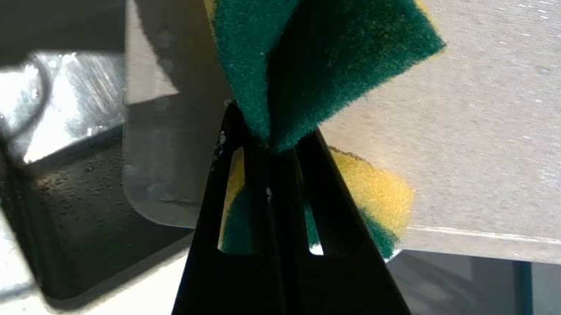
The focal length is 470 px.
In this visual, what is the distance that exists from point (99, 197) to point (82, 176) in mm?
49

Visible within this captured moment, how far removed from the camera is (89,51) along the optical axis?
0.408m

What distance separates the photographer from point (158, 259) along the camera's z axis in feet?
0.845

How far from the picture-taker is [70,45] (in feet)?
1.302

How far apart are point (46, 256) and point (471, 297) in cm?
64.9

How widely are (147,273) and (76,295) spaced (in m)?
0.039

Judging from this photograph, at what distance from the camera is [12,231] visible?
208 mm

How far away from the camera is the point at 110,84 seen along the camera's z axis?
426mm

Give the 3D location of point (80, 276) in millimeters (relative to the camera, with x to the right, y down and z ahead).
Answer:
(-113, 67, 257)

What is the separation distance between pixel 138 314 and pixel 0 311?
68mm

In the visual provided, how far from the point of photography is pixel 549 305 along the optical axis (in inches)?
24.33

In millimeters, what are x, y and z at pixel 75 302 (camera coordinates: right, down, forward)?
(-105, 75, 235)

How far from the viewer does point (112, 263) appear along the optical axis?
0.864 ft

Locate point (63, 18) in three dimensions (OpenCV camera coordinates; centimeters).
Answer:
(-19.1, -12.2, 38.9)

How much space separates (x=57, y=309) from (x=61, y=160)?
0.214 m

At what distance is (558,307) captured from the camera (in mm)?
610

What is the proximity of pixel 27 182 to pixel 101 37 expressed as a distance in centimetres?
14.6

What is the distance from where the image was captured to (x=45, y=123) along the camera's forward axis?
39.7 centimetres
